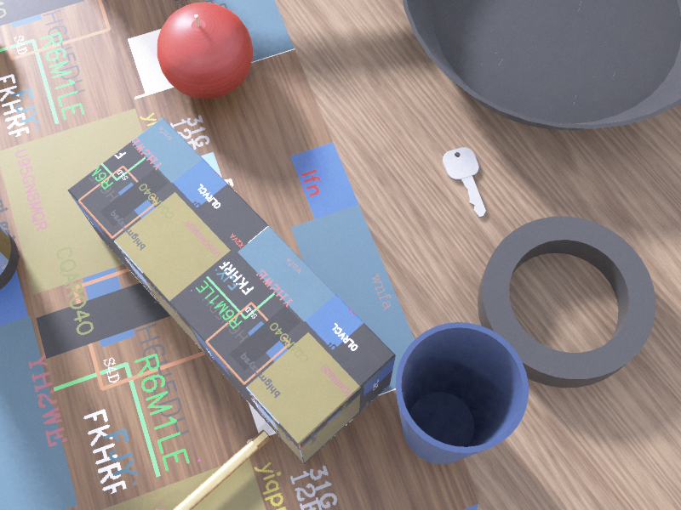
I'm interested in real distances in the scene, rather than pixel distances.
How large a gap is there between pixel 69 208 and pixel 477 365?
0.997 feet

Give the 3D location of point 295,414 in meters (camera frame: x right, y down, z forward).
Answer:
(-0.024, 0.087, 0.485)

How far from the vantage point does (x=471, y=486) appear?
0.545 metres

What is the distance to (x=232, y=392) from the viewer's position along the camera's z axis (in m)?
0.567

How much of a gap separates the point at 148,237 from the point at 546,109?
300mm

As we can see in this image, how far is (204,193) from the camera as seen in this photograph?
0.533 meters

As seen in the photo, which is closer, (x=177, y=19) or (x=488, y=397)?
(x=488, y=397)

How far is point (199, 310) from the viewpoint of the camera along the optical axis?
1.663ft

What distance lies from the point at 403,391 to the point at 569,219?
187 mm

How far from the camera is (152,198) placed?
0.532 metres

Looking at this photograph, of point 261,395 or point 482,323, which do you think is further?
point 482,323

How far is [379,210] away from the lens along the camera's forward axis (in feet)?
2.010

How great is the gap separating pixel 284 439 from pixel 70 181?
0.798 ft

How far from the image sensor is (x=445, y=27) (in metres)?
0.662

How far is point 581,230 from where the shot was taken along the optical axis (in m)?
0.580

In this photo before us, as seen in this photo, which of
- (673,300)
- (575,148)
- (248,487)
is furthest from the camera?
(575,148)

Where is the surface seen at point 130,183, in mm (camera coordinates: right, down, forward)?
(-127, -44, 536)
